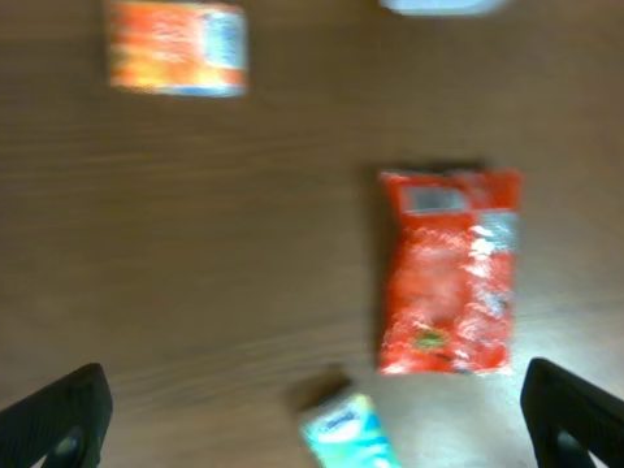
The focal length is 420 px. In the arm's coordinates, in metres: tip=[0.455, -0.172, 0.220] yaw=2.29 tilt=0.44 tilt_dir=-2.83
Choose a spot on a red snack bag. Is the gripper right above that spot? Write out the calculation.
Red snack bag: pixel (455, 208)
Going straight down, the gripper lands at: (261, 261)
Offset right in the picture ~ 0.138 m
Offset up in the picture ~ 0.042 m
Picture right, in the arm's axes = (cos(yaw), sin(yaw)) = (cos(2.29), sin(2.29)) = (-0.659, 0.752)
Picture up, in the arm's axes = (-sin(yaw), cos(yaw)) = (-0.752, -0.659)
Move = offset right * picture right + offset up * picture up = 0.138 * (-0.659, 0.752) + 0.042 * (-0.752, -0.659) = (-0.123, 0.076) m
New position = tip + move = (0.455, -0.172) + (-0.123, 0.076) = (0.332, -0.096) m
Distance to move = sqrt((-0.123)**2 + 0.076**2) = 0.145 m
Lined up (within 0.02 m)? 0.145 >= 0.02, so no
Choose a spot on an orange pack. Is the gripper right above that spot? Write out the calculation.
Orange pack: pixel (178, 53)
Going straight down, the gripper lands at: (261, 261)
Offset right in the picture ~ -0.056 m
Offset up in the picture ~ 0.139 m
Picture right, in the arm's axes = (cos(yaw), sin(yaw)) = (cos(2.29), sin(2.29)) = (-0.659, 0.752)
Picture up, in the arm's axes = (-sin(yaw), cos(yaw)) = (-0.752, -0.659)
Move = offset right * picture right + offset up * picture up = -0.056 * (-0.659, 0.752) + 0.139 * (-0.752, -0.659) = (-0.068, -0.134) m
New position = tip + move = (0.455, -0.172) + (-0.068, -0.134) = (0.387, -0.306) m
Distance to move = sqrt((-0.068)**2 + (-0.134)**2) = 0.150 m
Lined up (within 0.02 m)? 0.150 >= 0.02, so no
